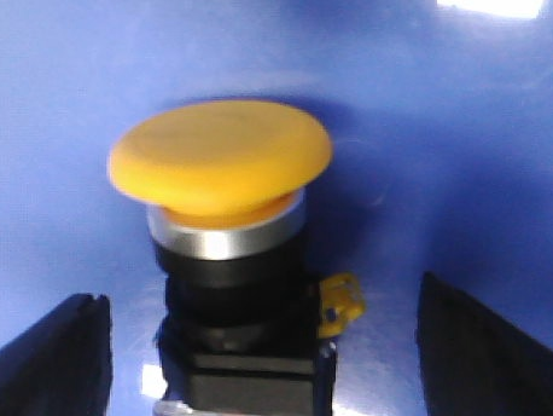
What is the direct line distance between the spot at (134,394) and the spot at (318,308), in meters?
0.071 meters
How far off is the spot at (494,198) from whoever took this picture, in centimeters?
12.6 centimeters
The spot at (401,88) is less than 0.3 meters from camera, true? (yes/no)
yes
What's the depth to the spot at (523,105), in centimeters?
11.8 centimeters
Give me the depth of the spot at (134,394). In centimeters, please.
16.4 centimeters
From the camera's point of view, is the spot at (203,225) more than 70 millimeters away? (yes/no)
yes
